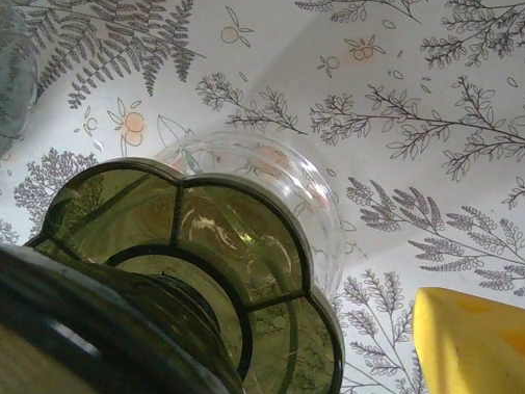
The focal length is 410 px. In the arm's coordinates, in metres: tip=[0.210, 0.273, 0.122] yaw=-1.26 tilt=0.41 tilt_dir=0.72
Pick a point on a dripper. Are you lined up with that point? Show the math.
Dripper: at (193, 250)
Going straight down, the gripper lands at: (281, 285)
Gap right in the picture ≈ -0.023 m
Gap up in the picture ≈ 0.011 m
Picture right, in the arm's axes = (cos(yaw), sin(yaw)) = (cos(-1.26), sin(-1.26)) = (0.306, -0.952)
Picture up, in the arm's axes = (-sin(yaw), cos(yaw)) = (0.952, 0.306)
Move = gap right · picture right + gap up · picture up = -0.023 · (0.306, -0.952) + 0.011 · (0.952, 0.306) = (0.003, 0.025) m
Goal = tip + move = (0.210, 0.273) + (0.003, 0.025) = (0.213, 0.298) m
Length of the move = √(0.003² + 0.025²) = 0.025 m
Lined up (within 0.02 m)? 0.025 ≥ 0.02, so no
